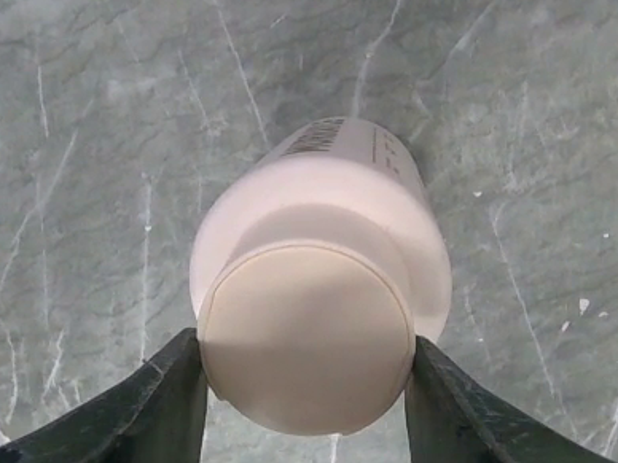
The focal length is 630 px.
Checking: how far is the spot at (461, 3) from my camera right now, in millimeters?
About 253 mm.
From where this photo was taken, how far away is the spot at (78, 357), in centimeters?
About 31.9 cm.
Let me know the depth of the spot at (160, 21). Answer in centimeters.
About 26.9 cm.
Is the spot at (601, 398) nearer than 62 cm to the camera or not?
Yep.
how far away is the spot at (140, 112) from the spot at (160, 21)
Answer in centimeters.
About 3.9 cm.
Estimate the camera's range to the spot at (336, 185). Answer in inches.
About 6.1 in.
